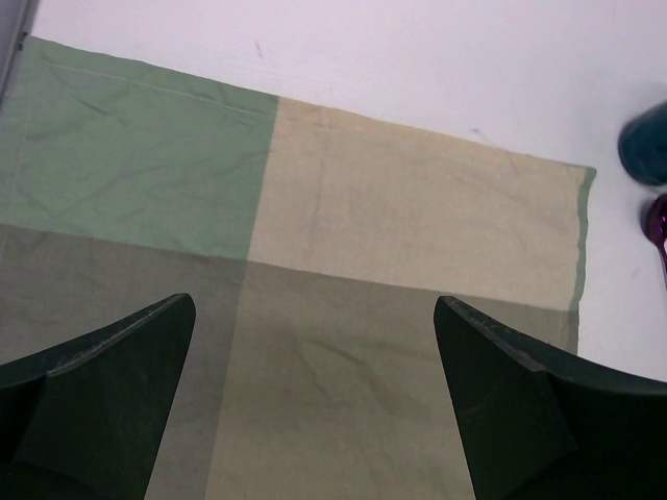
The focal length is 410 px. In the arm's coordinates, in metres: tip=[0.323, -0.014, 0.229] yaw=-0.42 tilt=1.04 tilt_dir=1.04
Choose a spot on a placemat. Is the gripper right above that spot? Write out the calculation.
Placemat: at (365, 229)
Spot straight below the gripper: (280, 310)
Offset right in the picture: about 0.075 m
Offset up in the picture: about 0.074 m
Picture right, in the arm's axes = (cos(yaw), sin(yaw)) = (cos(-0.42), sin(-0.42)) = (0.913, -0.408)
Picture up, in the arm's axes = (-sin(yaw), cos(yaw)) = (0.408, 0.913)
Move = offset right * picture right + offset up * picture up = 0.075 * (0.913, -0.408) + 0.074 * (0.408, 0.913) = (0.099, 0.037) m
Target = tip + move = (0.323, -0.014) + (0.099, 0.037) = (0.422, 0.023) m
Length of the move = sqrt(0.099^2 + 0.037^2) = 0.106 m
Lined up (within 0.02 m)? 0.106 >= 0.02, so no
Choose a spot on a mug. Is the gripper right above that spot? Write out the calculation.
Mug: at (646, 146)
Spot straight below the gripper: (280, 310)
Offset right in the picture: about 0.356 m
Offset up in the picture: about 0.162 m
Picture right, in the arm's axes = (cos(yaw), sin(yaw)) = (cos(-0.42), sin(-0.42)) = (0.913, -0.408)
Picture up, in the arm's axes = (-sin(yaw), cos(yaw)) = (0.408, 0.913)
Move = offset right * picture right + offset up * picture up = 0.356 * (0.913, -0.408) + 0.162 * (0.408, 0.913) = (0.391, 0.003) m
Target = tip + move = (0.323, -0.014) + (0.391, 0.003) = (0.714, -0.011) m
Length of the move = sqrt(0.391^2 + 0.003^2) = 0.391 m
Lined up (within 0.02 m)? 0.391 >= 0.02, so no
